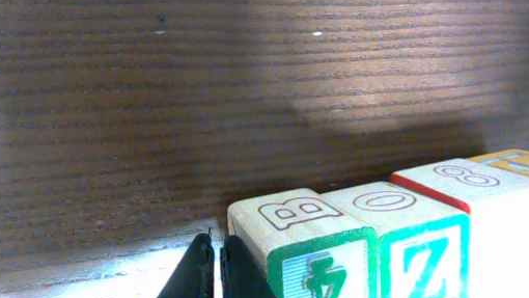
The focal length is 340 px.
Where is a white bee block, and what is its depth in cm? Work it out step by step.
Location: (310, 243)
Opposite edges: (254, 256), (374, 253)
Size in the image = √((374 − 254)² + (256 − 253)²) = 120 px
True size ≈ 3.0 cm
Distance = focal length × true size ÷ size in the image = 340 × 3.0 ÷ 120 = 8.5 cm
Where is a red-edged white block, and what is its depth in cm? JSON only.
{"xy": [503, 198], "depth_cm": 9.3}
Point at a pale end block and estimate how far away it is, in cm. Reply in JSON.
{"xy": [526, 163], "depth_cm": 11.3}
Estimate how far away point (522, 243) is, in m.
0.10
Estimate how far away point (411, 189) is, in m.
0.11
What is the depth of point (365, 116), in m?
0.12
